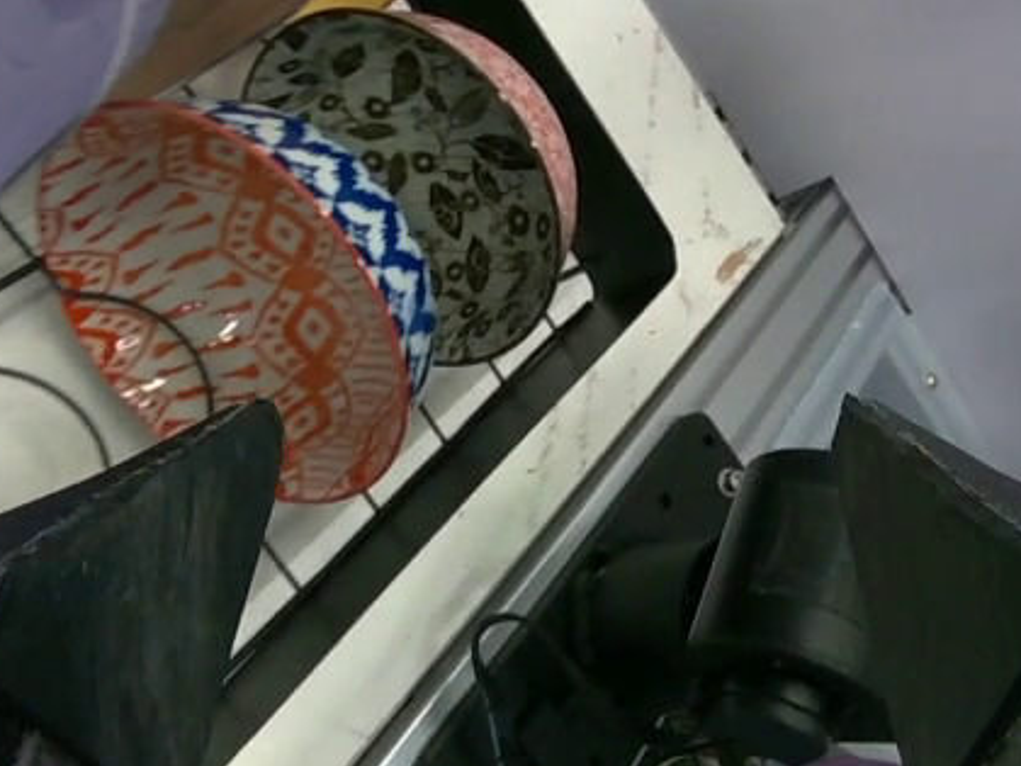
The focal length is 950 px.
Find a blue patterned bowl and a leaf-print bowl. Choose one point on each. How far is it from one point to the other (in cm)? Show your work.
Blue patterned bowl: at (329, 169), depth ≈ 21.3 cm
Leaf-print bowl: at (399, 96), depth ≈ 31.1 cm
Gap across the image ≈ 4.0 cm
Depth gap = 31.1 − 21.3 = 9.8 cm
Straight-line distance = √(gap across the image² + depth gap²) = √(4.0² + 9.8²) = 10.6 cm
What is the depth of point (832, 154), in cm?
54.7
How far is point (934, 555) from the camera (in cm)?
10.6
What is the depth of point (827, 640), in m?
0.251
